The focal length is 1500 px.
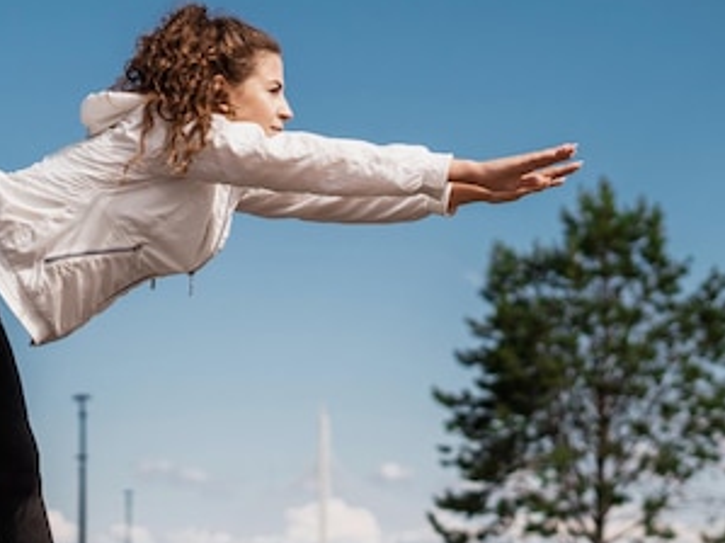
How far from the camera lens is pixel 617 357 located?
97.3 feet

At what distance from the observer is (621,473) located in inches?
1174

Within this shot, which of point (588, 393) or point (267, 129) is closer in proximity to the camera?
point (267, 129)

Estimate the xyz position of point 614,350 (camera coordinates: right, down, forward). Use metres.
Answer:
(4.83, 1.53, 29.54)

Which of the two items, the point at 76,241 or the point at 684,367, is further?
the point at 684,367

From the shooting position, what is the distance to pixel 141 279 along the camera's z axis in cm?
324

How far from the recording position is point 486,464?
29834mm

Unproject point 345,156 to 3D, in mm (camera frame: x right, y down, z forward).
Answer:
(-37, -244, 3208)

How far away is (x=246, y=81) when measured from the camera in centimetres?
331

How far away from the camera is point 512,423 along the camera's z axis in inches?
1175

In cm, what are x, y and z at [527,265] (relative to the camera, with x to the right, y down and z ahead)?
(333, -12, 3106)

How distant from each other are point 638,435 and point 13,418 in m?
27.0

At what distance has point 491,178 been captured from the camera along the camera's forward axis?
133 inches

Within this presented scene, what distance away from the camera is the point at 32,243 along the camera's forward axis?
3.10 meters

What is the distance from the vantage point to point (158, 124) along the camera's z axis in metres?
3.14

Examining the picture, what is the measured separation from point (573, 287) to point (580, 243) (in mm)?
891

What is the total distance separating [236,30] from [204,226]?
0.45 m

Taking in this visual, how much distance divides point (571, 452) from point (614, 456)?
40.9 inches

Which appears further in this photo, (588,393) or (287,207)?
(588,393)

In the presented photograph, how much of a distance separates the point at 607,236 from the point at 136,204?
28084mm

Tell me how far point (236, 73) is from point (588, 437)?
27.4 metres
